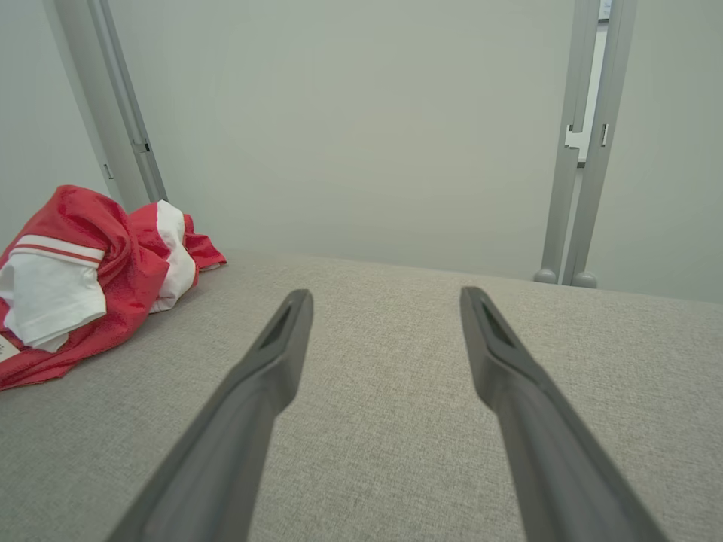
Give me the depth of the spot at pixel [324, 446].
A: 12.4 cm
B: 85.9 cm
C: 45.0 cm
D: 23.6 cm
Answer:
D
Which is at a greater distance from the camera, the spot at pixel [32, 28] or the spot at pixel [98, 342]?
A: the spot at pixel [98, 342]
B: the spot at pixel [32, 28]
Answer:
B
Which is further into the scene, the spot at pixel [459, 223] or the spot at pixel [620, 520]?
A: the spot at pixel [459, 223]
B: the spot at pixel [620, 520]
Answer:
A
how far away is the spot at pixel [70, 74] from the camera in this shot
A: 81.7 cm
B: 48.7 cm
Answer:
A
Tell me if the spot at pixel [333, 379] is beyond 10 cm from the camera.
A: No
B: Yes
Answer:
B
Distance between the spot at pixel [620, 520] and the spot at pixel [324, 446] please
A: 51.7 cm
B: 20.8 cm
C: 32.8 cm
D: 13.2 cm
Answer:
B
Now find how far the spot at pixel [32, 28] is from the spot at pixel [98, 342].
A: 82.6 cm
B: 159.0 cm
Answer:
A
